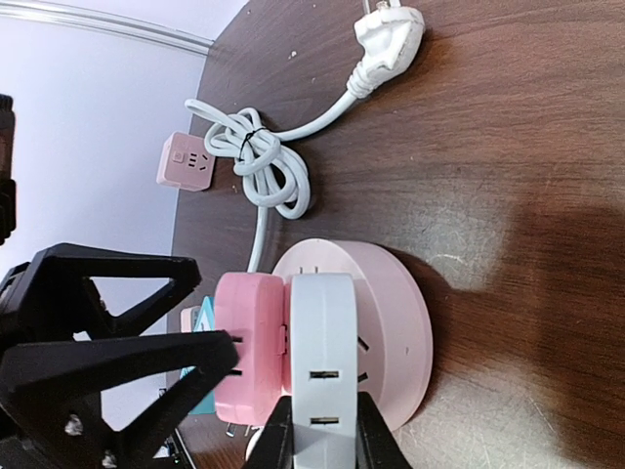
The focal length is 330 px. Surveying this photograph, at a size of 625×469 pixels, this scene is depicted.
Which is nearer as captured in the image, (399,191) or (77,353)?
(77,353)

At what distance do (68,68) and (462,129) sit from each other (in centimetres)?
67.3

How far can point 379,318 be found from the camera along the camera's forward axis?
4.50 inches

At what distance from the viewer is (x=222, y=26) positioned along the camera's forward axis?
1.712 ft

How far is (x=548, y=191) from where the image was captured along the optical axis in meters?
0.095

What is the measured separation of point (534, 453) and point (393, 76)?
0.587 ft

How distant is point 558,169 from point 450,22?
0.091 m

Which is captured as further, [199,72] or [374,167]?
[199,72]

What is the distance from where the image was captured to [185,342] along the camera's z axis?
9.6 centimetres

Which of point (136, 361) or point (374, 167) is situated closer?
point (136, 361)

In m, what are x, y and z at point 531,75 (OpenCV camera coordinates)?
(0.083, -0.061, 0.100)

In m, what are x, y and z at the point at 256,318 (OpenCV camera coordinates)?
(-0.022, 0.031, 0.116)

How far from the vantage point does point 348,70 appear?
194mm

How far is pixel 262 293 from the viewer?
12.1cm

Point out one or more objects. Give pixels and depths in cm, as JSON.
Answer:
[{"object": "socket", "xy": [395, 322], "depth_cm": 11.6}, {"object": "white plug", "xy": [322, 322], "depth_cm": 7.9}]

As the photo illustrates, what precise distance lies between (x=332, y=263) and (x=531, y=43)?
126 millimetres

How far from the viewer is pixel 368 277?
123 mm

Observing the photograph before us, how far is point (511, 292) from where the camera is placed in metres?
0.104
